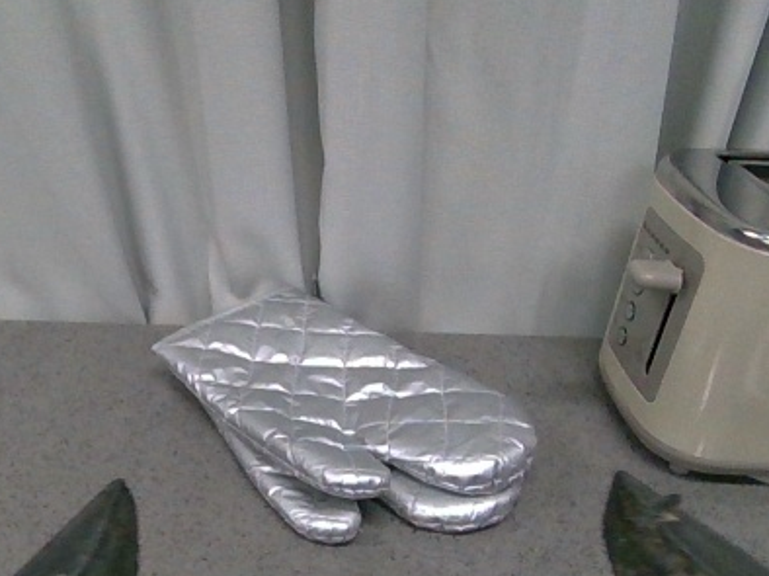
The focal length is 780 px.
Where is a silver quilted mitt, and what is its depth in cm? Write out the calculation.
Pixel: (346, 416)
Opposite edges: (167, 340), (506, 513)
Span in pixels = sqrt((506 - 167)^2 + (513 - 340)^2) = 381 px
Real span: about 27.9 cm
Depth = focal length * real span / span in pixels = 780 * 27.9 / 381 = 57.1 cm
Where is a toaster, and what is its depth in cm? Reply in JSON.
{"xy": [758, 348], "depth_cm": 47.2}
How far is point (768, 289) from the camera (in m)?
0.453
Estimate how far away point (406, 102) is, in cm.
56.7
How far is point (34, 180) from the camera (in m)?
0.623
